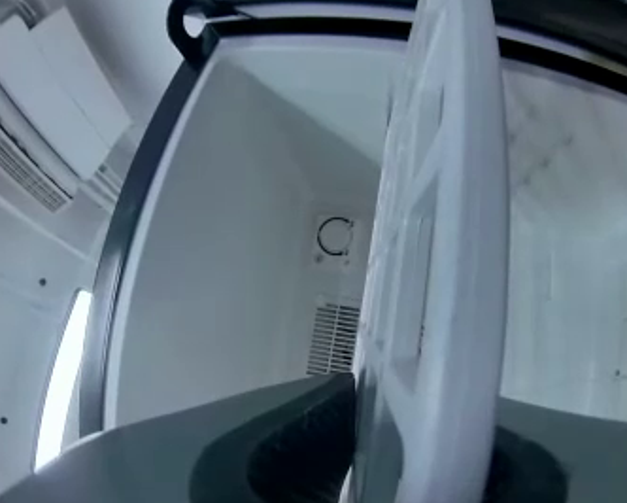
Operator: For this photo, is the spot at pixel [201, 348] or the spot at pixel [248, 173] closer to the camera?
A. the spot at pixel [201, 348]
B. the spot at pixel [248, 173]
Robot: A.
Operator: The spot at pixel [174, 241]: less than 10 inches from camera?
A. No
B. Yes
Robot: B.
Operator: camera to the spot at pixel [133, 174] distance pls
A. 4 inches
B. 6 inches
Robot: B.
Operator: please estimate depth for the spot at pixel [282, 120]
A. 13 inches
B. 3 inches
C. 8 inches
D. 5 inches
Robot: C.
Operator: Depth of the spot at pixel [308, 150] from the viewer?
A. 3 inches
B. 10 inches
C. 6 inches
D. 4 inches
Robot: B.
Operator: Report the point-to-point distance between the spot at pixel [248, 173] and the spot at pixel [308, 150].
A. 8 inches
B. 5 inches
C. 3 inches
D. 14 inches
Robot: C.
Operator: For this image, determine the depth of the spot at pixel [257, 280].
A. 6 inches
B. 27 inches
C. 16 inches
D. 9 inches
Robot: D.
